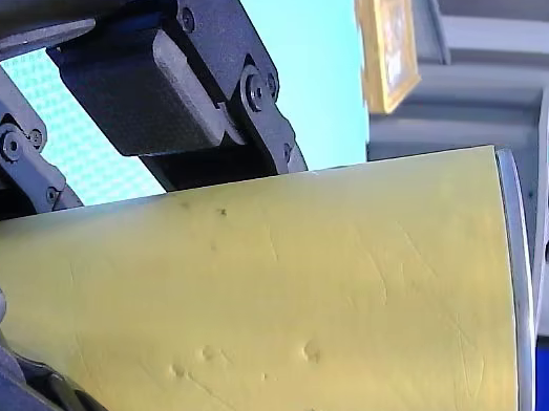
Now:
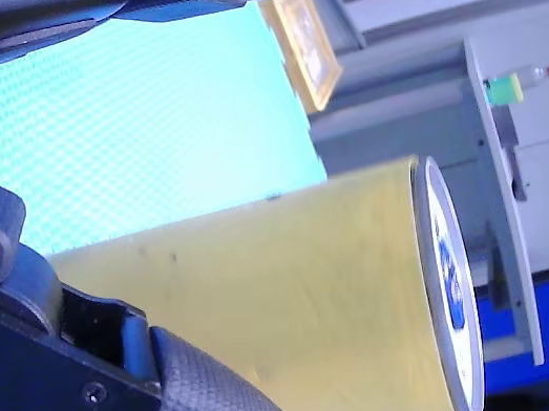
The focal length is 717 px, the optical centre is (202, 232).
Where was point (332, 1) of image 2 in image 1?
[429, 9]
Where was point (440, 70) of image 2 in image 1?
[512, 110]
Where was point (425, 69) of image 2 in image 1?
[499, 104]
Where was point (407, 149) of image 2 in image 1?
hidden
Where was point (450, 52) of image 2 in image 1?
[528, 97]
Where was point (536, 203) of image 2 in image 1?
out of view
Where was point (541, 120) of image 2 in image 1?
out of view
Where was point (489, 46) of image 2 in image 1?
out of view
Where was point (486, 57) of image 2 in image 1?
out of view
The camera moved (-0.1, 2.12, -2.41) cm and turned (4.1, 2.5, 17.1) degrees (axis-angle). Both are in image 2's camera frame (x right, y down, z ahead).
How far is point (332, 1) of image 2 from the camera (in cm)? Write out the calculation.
Match in image 1: (429, 9)
Lens distortion: too large to triangulate
Depth ≈ 255.8 cm
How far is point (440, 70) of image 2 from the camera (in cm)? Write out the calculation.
Match in image 1: (512, 110)
Lens distortion: too large to triangulate
Depth ≈ 256.1 cm
